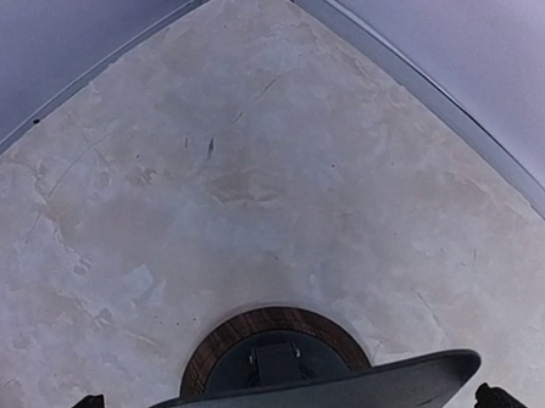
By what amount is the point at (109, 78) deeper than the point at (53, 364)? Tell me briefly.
Depth difference is 2.3 inches.
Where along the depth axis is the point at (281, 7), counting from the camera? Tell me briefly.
Depth: 10.7 inches.
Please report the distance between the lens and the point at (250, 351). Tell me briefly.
7.3 inches.
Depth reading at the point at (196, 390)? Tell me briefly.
Depth: 7.1 inches.
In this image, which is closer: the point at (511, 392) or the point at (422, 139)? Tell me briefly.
That's the point at (511, 392).
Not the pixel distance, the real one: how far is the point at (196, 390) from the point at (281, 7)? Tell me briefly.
9.4 inches
